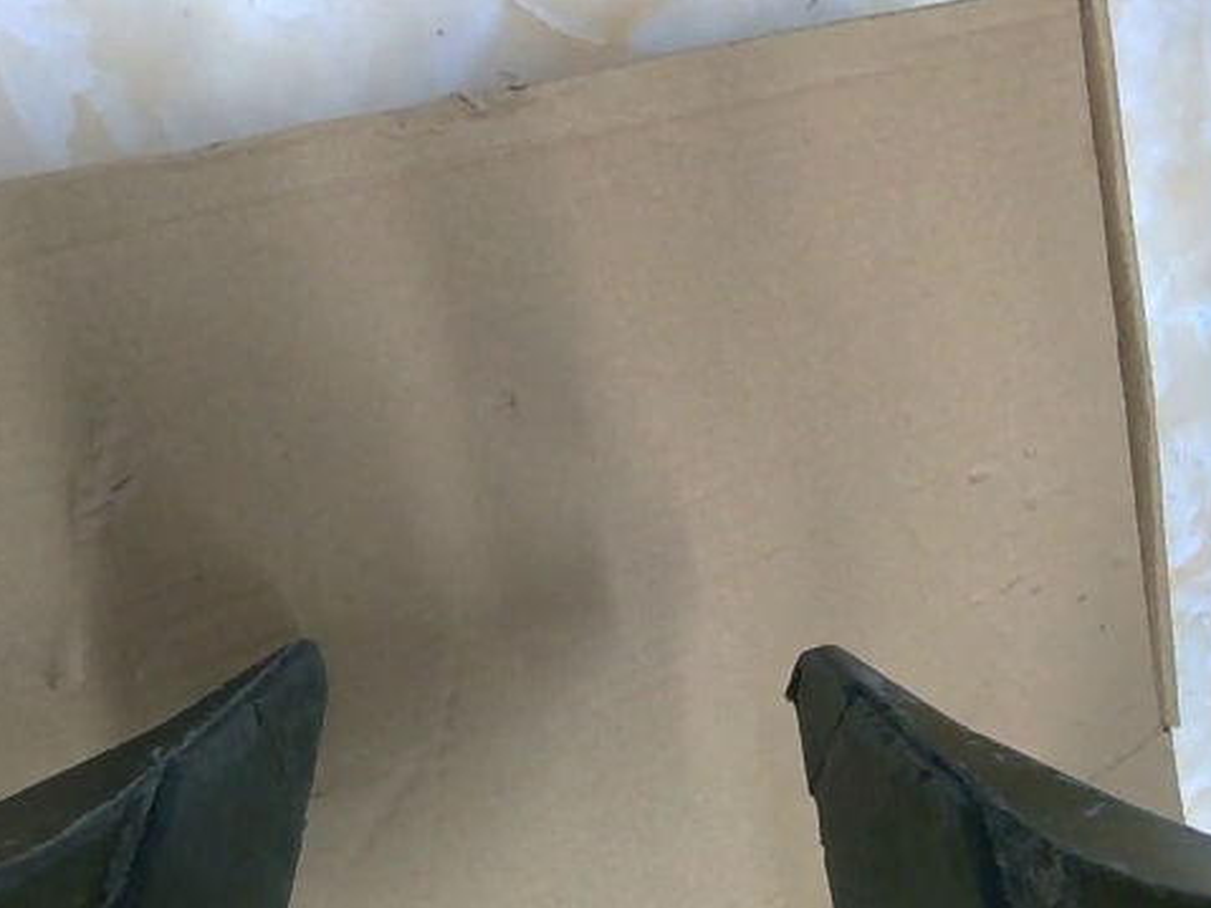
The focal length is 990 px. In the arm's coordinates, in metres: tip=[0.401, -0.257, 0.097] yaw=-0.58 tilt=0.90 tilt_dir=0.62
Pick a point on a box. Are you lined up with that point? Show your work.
Box: at (597, 393)
Spot straight below the gripper: (526, 654)
Error right in the picture ≈ 0.012 m
Error up in the picture ≈ 0.044 m
Picture right, in the arm's axes = (cos(yaw), sin(yaw)) = (cos(-0.58), sin(-0.58)) = (0.836, -0.548)
Picture up, in the arm's axes = (-sin(yaw), cos(yaw)) = (0.548, 0.836)
Move = error right × picture right + error up × picture up = 0.012 × (0.836, -0.548) + 0.044 × (0.548, 0.836) = (0.034, 0.030) m
Goal = tip + move = (0.401, -0.257) + (0.034, 0.030) = (0.435, -0.227) m
Length of the move = √(0.034² + 0.030²) = 0.045 m
Lined up (within 0.02 m)? 0.045 ≥ 0.02, so no
